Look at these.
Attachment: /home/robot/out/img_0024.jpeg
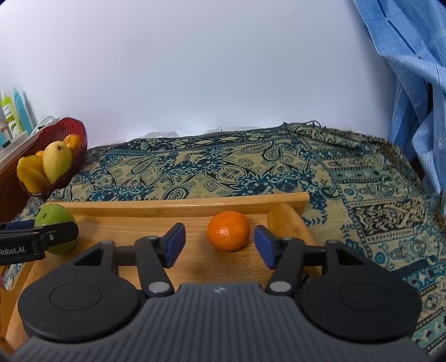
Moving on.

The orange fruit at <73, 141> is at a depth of 37.5 centimeters.
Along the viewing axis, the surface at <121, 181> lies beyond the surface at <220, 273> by 16.1 centimeters.
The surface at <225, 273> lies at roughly 16.1 centimeters from the camera.
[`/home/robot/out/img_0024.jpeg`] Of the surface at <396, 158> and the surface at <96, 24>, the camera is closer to the surface at <396, 158>.
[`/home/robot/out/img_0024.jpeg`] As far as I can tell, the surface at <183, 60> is 42.4 centimeters from the camera.
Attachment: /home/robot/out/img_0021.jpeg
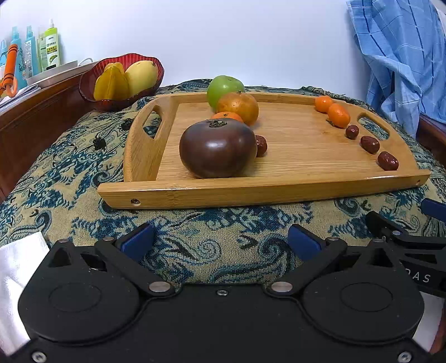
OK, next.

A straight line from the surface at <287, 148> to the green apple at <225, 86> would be 12.5 centimeters long.
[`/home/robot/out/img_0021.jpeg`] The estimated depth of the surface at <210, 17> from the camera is 52.1 centimeters.
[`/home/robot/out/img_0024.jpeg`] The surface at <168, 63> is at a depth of 43.1 centimeters.
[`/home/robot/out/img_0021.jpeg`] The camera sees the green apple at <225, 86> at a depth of 27.7 centimeters.
